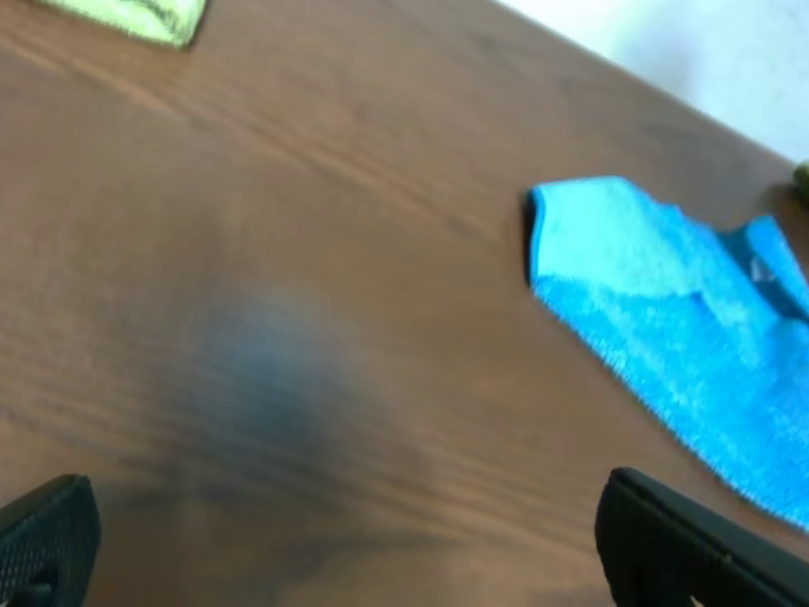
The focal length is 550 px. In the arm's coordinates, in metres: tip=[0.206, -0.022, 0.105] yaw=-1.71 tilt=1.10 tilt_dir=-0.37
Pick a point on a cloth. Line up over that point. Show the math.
Cloth: at (683, 297)
Where the gripper would land: (189, 582)
Gap right in the image ~ 0.318 m
Gap up in the image ~ 0.201 m
Image right, in the arm's axes = (cos(yaw), sin(yaw)) = (cos(-1.71), sin(-1.71)) = (-0.139, -0.990)
Image up, in the arm's axes = (-sin(yaw), cos(yaw)) = (0.990, -0.139)
Move = gap right * image right + gap up * image up = 0.318 * (-0.139, -0.990) + 0.201 * (0.990, -0.139) = (0.155, -0.343) m
New position = tip + move = (0.206, -0.022) + (0.155, -0.343) = (0.361, -0.365) m
Length of the move = sqrt(0.155**2 + (-0.343)**2) = 0.376 m
Lined up already (within 0.02 m)? 0.376 >= 0.02, so no
